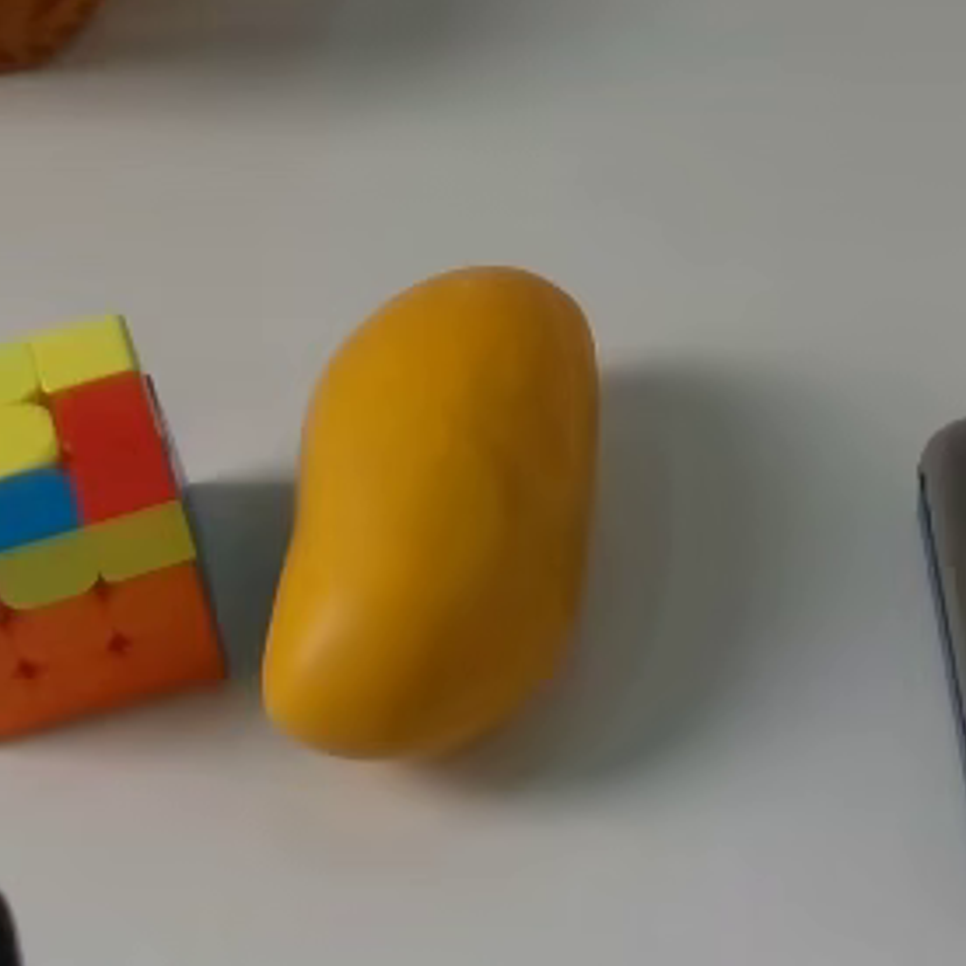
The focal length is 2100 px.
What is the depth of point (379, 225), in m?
0.535
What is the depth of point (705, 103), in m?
0.568
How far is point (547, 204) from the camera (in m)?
0.542
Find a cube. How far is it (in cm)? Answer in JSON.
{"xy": [43, 582], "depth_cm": 40.1}
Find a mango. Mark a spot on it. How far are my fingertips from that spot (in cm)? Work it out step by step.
Where the fingertips would meet: pixel (851, 953), depth ≈ 12.0 cm
Mango: pixel (439, 554), depth ≈ 39.7 cm
Forward = object depth - fingertip depth = 39.7 - 12.0 = 27.7 cm
Right of the fingertips ≈ -6.7 cm
Down from the fingertips ≈ -0.4 cm
Straight-line distance = √(forward² + right² + down²) = √(27.7² + (-6.7)² + (-0.4)²) = 28.5 cm
